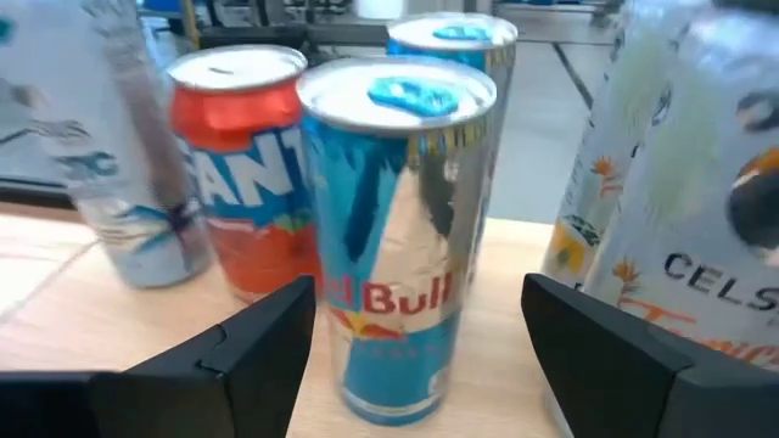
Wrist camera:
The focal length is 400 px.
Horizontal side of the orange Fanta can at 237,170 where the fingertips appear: right
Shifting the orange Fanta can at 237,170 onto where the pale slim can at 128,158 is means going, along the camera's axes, 6 centimeters to the left, 1 centimeter up and 2 centimeters forward.
